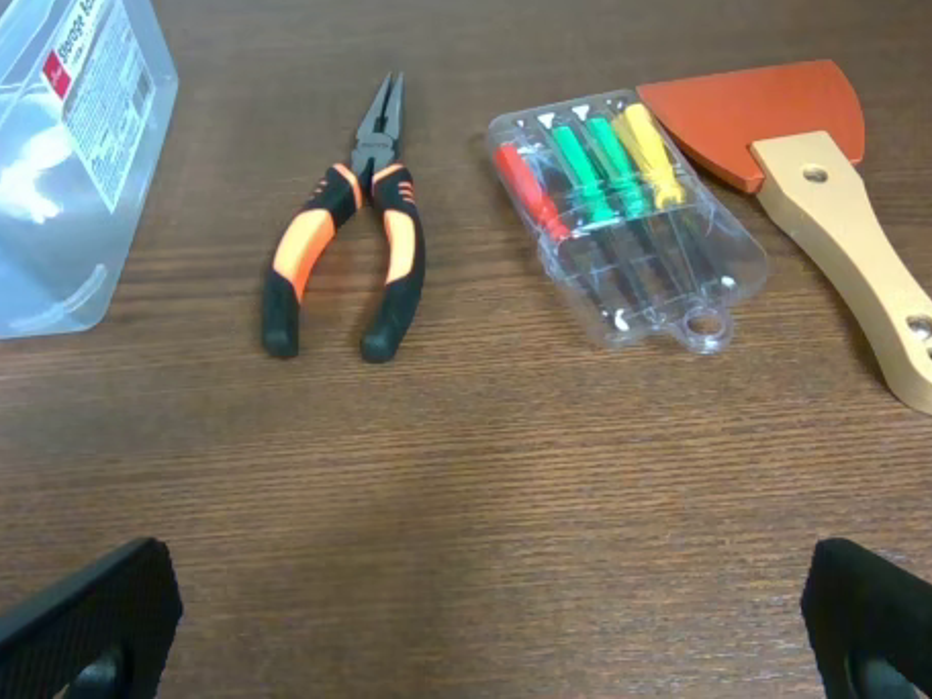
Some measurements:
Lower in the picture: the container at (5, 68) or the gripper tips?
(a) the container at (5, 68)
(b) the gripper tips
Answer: (b)
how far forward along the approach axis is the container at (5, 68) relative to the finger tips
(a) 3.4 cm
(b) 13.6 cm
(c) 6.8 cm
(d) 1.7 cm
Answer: (b)
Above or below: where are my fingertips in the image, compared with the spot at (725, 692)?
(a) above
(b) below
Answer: (a)
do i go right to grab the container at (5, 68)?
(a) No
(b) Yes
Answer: (a)
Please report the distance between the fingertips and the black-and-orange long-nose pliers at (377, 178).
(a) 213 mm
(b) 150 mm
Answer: (a)
